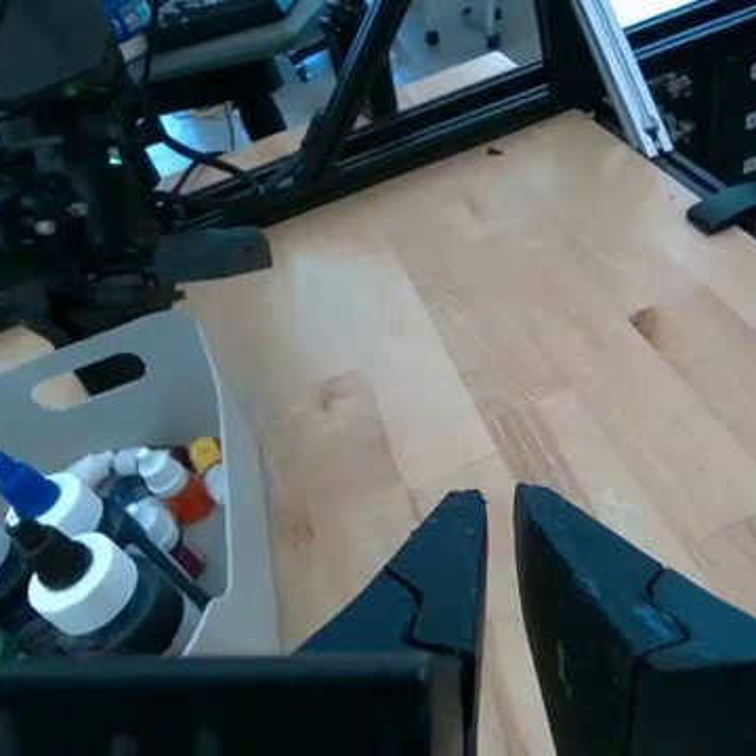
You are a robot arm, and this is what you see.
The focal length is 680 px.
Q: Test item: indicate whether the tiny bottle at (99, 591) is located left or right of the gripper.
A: Left, as far as I can tell.
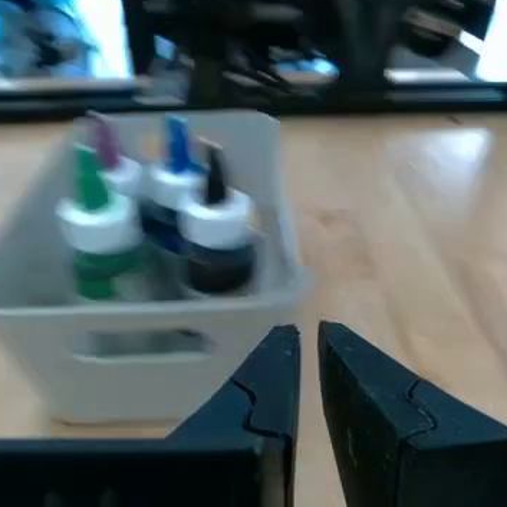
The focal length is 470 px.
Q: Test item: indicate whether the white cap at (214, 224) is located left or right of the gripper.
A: Left, as far as I can tell.
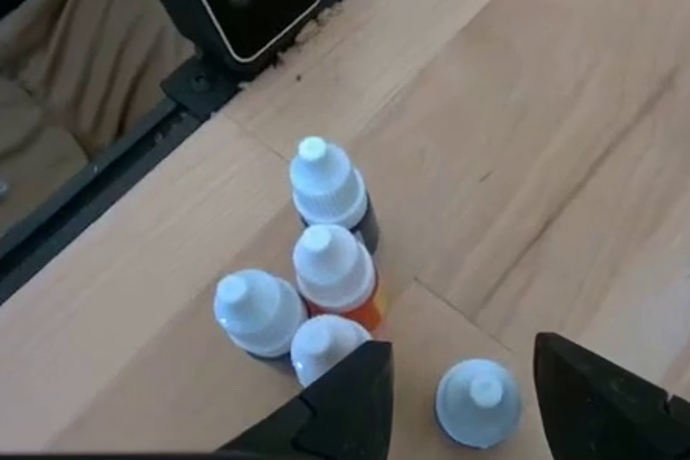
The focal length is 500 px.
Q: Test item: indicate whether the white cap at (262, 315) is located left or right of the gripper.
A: Left, as far as I can tell.
